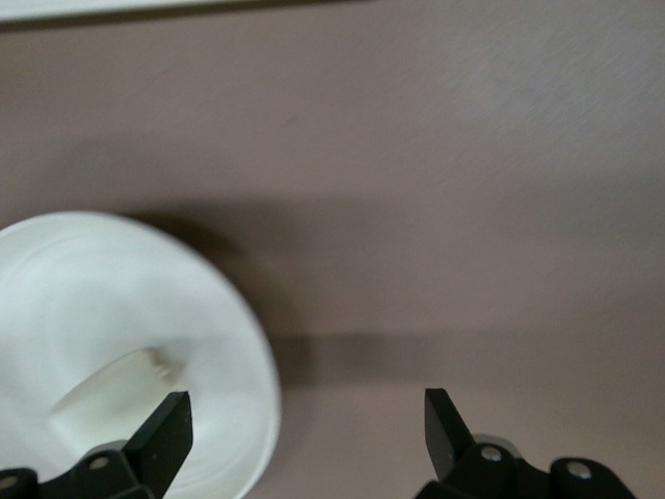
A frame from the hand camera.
The spot at pixel (463, 231) — depth?
[1] 13.4 cm [2] 20.6 cm
Answer:
2
Check whether the distance from the camera to the spot at pixel (334, 224) is below 38 cm.
[1] Yes [2] No
Answer:
1
If I'm looking through this camera, how far away is the spot at pixel (169, 258)?
[1] 21.7 cm [2] 47.0 cm
Answer:
1
Does the camera see the spot at pixel (645, 378) at a greater distance than the spot at pixel (27, 421)?
[1] No [2] Yes
Answer:
1
Estimate the true distance between the spot at pixel (645, 378) and the spot at pixel (201, 364).
[1] 16.3 cm [2] 24.6 cm
Answer:
2
What depth does the camera see the spot at pixel (201, 364) at?
[1] 5.9 cm [2] 2.9 cm [3] 11.8 cm [4] 23.5 cm
Answer:
4
Depth to the spot at pixel (573, 285), please.
[1] 76.0 cm [2] 20.6 cm [3] 39.6 cm
Answer:
2
